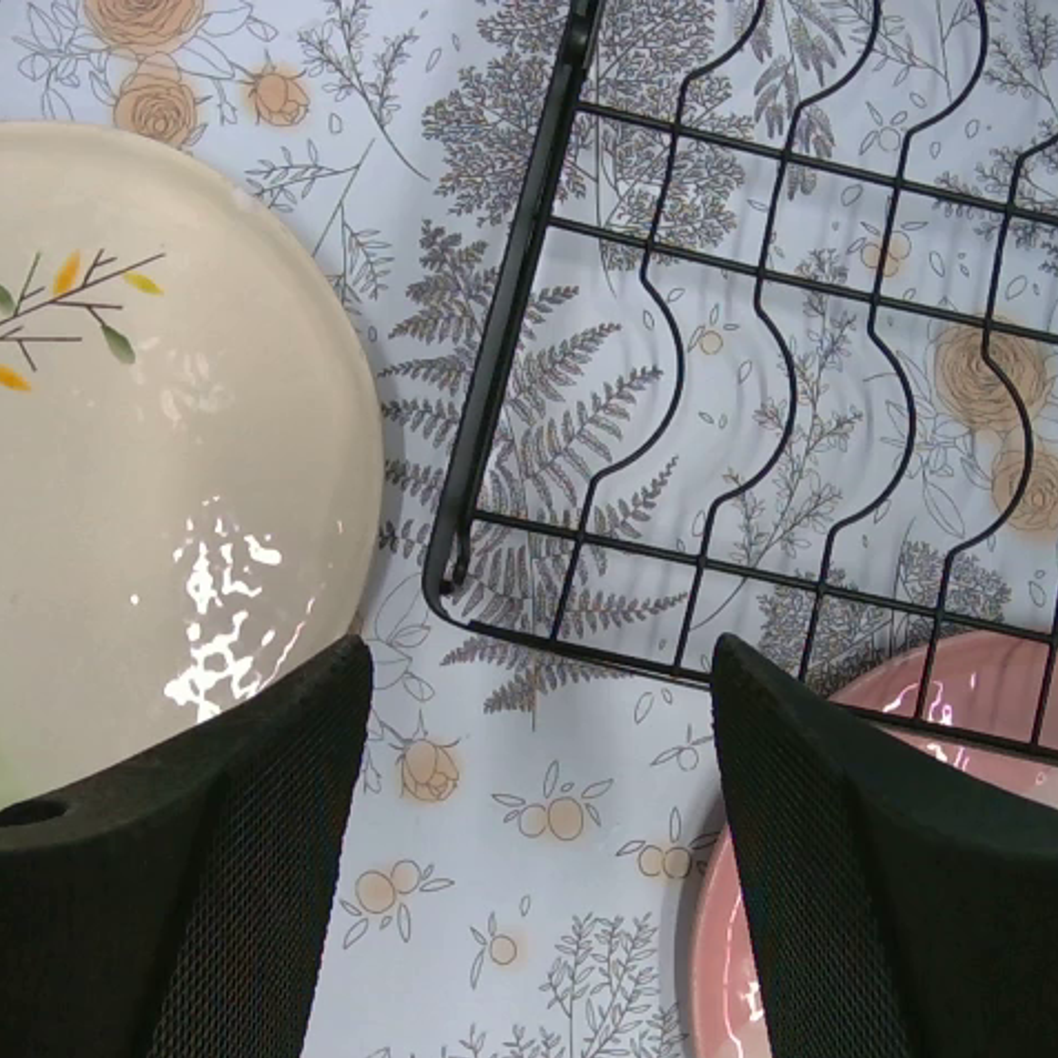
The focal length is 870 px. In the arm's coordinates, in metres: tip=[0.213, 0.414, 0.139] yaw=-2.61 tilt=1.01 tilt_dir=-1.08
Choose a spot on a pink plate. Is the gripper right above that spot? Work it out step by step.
Pink plate: at (983, 684)
Going straight down, the gripper lands at: (520, 656)
Error right in the picture ≈ 0.141 m
Error up in the picture ≈ -0.009 m
Picture right, in the arm's axes = (cos(yaw), sin(yaw)) = (cos(-2.61), sin(-2.61)) = (-0.862, -0.507)
Picture up, in the arm's axes = (-sin(yaw), cos(yaw)) = (0.507, -0.862)
Move = error right × picture right + error up × picture up = 0.141 × (-0.862, -0.507) + (-0.009) × (0.507, -0.862) = (-0.126, -0.064) m
Goal = tip + move = (0.213, 0.414) + (-0.126, -0.064) = (0.087, 0.350) m
Distance to move = √((-0.126)² + (-0.064)²) = 0.141 m
Lined up (within 0.02 m)? 0.141 ≥ 0.02, so no
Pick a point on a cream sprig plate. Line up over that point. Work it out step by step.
Cream sprig plate: at (58, 442)
Going straight down, the gripper lands at: (520, 656)
Error right in the picture ≈ -0.139 m
Error up in the picture ≈ 0.063 m
Picture right, in the arm's axes = (cos(yaw), sin(yaw)) = (cos(-2.61), sin(-2.61)) = (-0.862, -0.507)
Picture up, in the arm's axes = (-sin(yaw), cos(yaw)) = (0.507, -0.862)
Move = error right × picture right + error up × picture up = -0.139 × (-0.862, -0.507) + 0.063 × (0.507, -0.862) = (0.152, 0.016) m
Goal = tip + move = (0.213, 0.414) + (0.152, 0.016) = (0.365, 0.430) m
Distance to move = √(0.152² + 0.016²) = 0.153 m
Lined up to begin with (within 0.02 m)? 0.153 ≥ 0.02, so no
